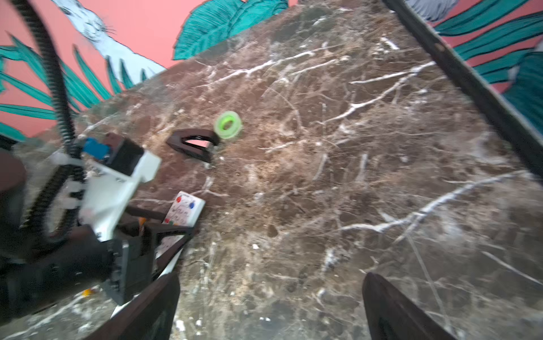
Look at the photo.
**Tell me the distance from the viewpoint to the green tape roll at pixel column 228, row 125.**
~36.3 cm

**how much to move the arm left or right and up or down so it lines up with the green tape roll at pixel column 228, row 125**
Left by 7.3 cm; up by 0.5 cm

